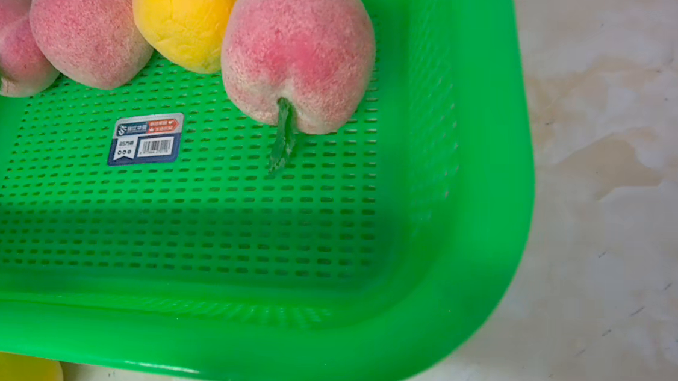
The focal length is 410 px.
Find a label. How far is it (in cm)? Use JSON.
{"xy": [146, 137], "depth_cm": 27.9}
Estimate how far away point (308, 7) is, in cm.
18.9
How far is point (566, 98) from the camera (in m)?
0.215
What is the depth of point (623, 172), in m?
0.196
